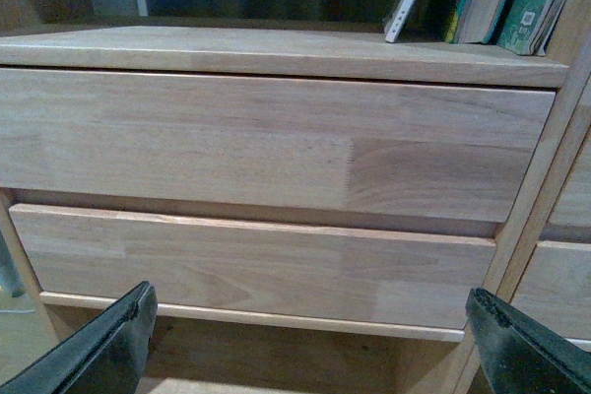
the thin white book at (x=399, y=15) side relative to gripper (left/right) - right
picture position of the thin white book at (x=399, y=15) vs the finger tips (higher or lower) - higher
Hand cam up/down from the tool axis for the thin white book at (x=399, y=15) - up
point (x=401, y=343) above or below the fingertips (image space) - below
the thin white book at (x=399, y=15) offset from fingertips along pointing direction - 14.3 inches
